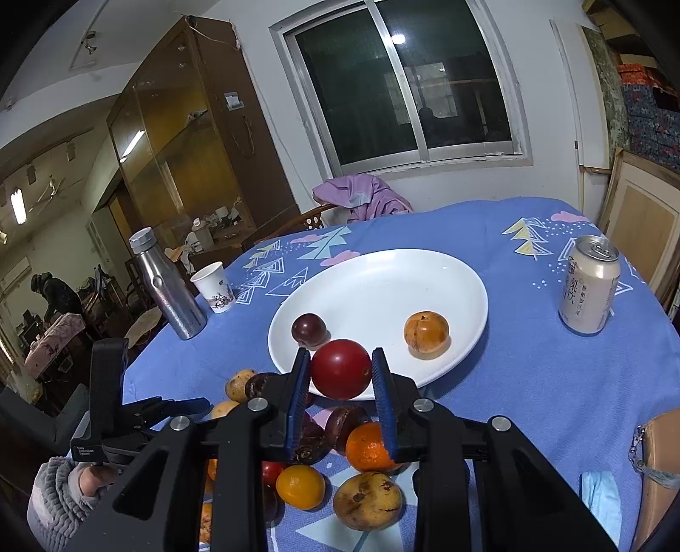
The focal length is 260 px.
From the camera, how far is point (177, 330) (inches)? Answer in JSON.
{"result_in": 16.9}
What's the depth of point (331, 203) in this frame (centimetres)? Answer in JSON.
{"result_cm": 119.7}
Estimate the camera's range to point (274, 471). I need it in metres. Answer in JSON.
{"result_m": 0.168}
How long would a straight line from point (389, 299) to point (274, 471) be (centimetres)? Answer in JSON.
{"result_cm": 24.9}
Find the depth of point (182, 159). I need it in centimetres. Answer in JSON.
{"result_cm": 118.0}
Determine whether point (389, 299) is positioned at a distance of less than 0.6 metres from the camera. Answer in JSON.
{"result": true}
